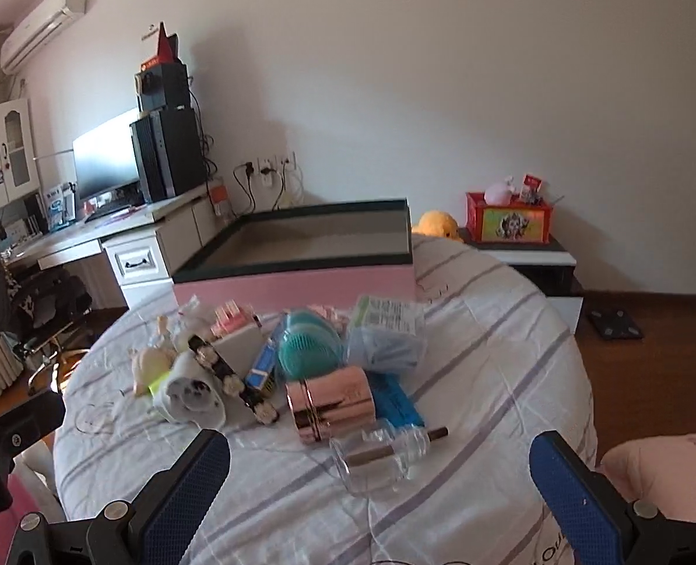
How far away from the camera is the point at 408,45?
4.081 ft

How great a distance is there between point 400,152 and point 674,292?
1741 mm

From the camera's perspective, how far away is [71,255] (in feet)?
4.003

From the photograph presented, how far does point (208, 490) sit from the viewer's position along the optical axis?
8.9cm

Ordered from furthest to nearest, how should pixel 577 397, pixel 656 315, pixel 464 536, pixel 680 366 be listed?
pixel 656 315
pixel 680 366
pixel 577 397
pixel 464 536

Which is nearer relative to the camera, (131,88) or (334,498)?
(334,498)

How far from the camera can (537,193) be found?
4.512ft

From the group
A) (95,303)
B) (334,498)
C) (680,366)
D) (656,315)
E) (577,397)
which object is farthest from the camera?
(95,303)

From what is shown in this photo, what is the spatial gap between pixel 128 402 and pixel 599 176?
5.965ft

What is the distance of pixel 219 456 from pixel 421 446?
0.138 metres

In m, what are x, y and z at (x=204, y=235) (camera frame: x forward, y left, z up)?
(1.450, 0.615, 0.216)

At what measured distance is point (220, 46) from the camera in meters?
1.315

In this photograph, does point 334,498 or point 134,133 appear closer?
point 334,498

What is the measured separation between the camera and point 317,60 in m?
1.318

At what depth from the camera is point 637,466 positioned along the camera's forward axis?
0.292 m

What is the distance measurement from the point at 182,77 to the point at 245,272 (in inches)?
55.83

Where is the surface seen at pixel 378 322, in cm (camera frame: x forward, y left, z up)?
(26.7, -2.3, -3.0)

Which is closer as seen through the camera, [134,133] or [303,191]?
[134,133]

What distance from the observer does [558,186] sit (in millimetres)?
1383

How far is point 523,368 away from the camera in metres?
0.258

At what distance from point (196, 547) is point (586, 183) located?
1.789 meters

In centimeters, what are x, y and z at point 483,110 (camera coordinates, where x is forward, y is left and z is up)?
(131.2, -54.4, 74.4)

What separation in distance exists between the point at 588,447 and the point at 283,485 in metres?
0.214
